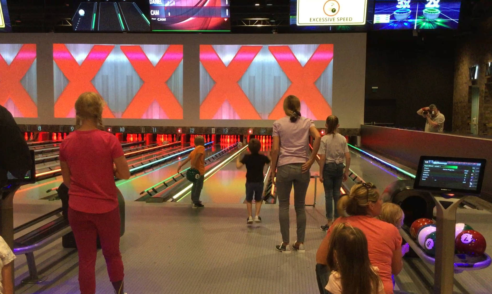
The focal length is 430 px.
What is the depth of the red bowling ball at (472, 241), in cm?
236.5
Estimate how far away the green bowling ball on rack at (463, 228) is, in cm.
252.1
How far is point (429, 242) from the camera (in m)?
2.42
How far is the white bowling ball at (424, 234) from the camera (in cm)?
252.9
